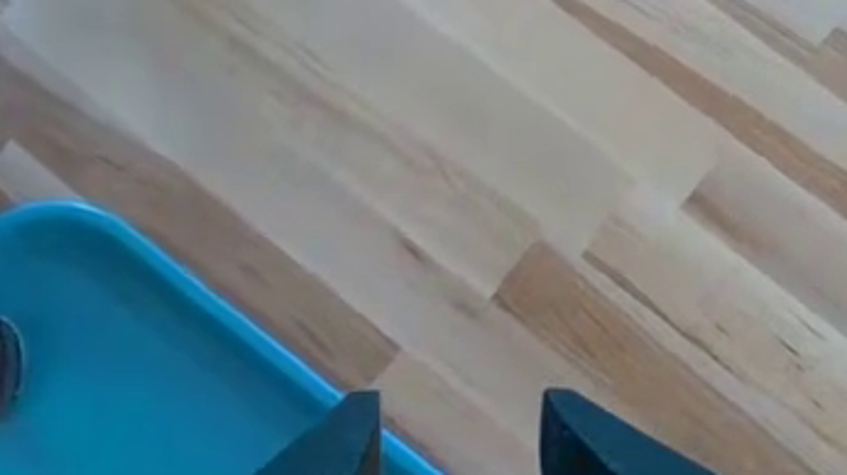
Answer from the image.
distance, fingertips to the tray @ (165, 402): 0.322 m.
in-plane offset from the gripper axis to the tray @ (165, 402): Left 0.127 m and down 0.142 m.
